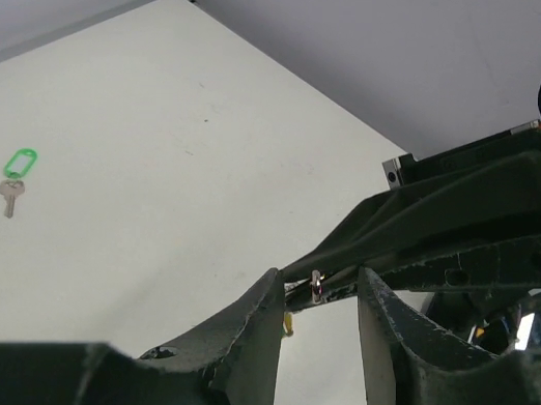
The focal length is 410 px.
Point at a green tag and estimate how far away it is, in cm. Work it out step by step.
Position in the image: (22, 162)
Endpoints: (9, 178), (31, 149)
Size in pixels = √((31 − 9)² + (178 − 149)²) = 36 px
True size ≈ 4.8 cm
Depth = focal length × true size ÷ size in pixels = 410 × 4.8 ÷ 36 = 54.7 cm
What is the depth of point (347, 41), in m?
0.751
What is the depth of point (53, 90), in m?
0.581
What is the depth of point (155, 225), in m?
0.527
